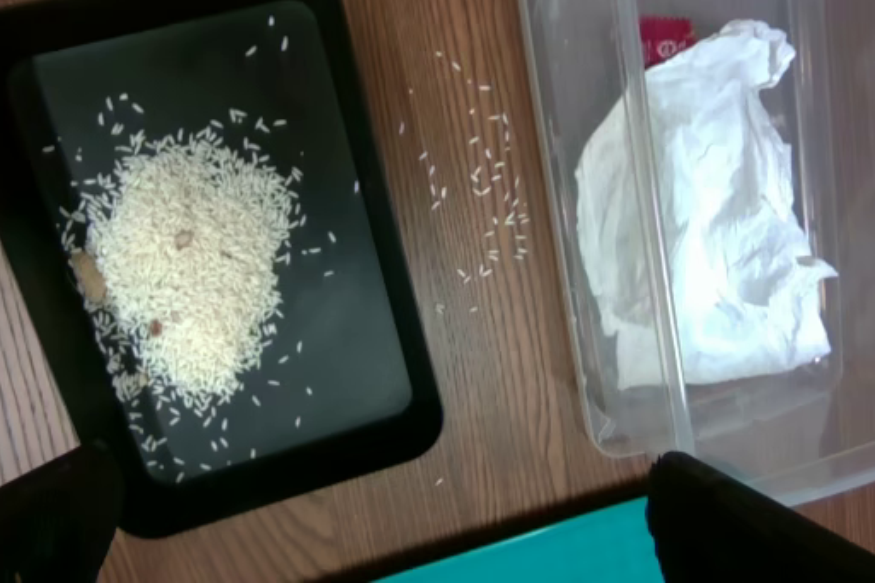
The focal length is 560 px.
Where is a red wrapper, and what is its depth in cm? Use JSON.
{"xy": [667, 40], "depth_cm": 29.1}
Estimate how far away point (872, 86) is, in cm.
36.1
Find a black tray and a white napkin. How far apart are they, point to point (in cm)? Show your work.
Black tray: at (403, 362), depth ~ 34.2 cm
White napkin: at (710, 224), depth ~ 31.4 cm
Difference across the image ~ 19.3 cm
Depth difference = 34.2 - 31.4 = 2.8 cm
Distance = sqrt(difference across the image**2 + depth difference**2) = sqrt(19.3**2 + 2.8**2) = 19.5 cm
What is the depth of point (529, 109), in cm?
33.1
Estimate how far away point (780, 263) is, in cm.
32.6
